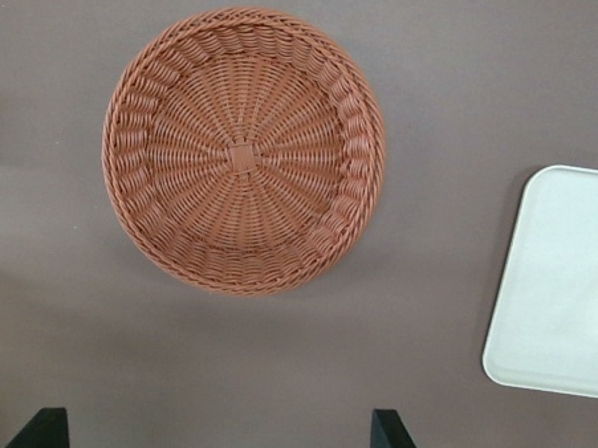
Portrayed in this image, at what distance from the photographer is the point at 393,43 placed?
57.2 cm

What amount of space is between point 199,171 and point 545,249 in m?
0.41

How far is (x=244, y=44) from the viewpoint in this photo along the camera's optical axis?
0.54 metres

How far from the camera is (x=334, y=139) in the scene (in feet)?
1.88

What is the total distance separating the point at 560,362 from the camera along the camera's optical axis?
24.93 inches

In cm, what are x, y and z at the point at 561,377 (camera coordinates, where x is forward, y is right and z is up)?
(63.6, 31.8, -18.7)

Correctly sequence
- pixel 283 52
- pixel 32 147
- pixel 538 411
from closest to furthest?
pixel 283 52 → pixel 32 147 → pixel 538 411

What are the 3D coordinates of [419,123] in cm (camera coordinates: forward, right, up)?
(58.7, 13.2, 11.0)

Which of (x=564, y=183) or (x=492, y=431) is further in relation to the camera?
(x=492, y=431)

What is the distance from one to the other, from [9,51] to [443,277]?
0.56 m

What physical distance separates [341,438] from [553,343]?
0.28m

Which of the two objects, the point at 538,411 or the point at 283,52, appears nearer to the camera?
the point at 283,52

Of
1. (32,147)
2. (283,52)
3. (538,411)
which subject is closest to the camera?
(283,52)

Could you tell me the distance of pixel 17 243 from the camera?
60.1 centimetres

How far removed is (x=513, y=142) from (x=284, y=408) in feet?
1.37

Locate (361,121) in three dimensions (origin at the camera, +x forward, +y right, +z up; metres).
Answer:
(0.540, 0.063, 0.105)

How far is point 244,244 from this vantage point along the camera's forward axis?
593 millimetres

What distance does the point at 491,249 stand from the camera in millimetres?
612

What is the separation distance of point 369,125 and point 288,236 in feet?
0.50

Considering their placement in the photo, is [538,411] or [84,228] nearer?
[84,228]

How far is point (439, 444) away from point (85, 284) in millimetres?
489

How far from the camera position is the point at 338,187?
22.71 inches

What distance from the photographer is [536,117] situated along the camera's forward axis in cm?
58.8
